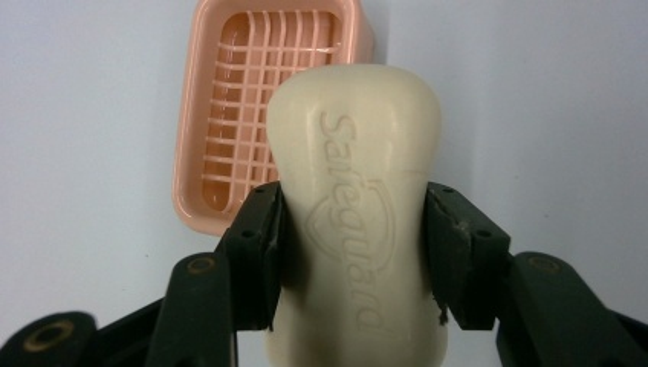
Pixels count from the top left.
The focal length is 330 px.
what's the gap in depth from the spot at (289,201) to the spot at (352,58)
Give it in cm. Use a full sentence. Relative to the spot at (289,201), the spot at (352,58) is further back by 5.2 cm.
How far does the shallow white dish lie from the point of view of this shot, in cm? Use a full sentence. This image doesn't seem to have a shallow white dish in it.
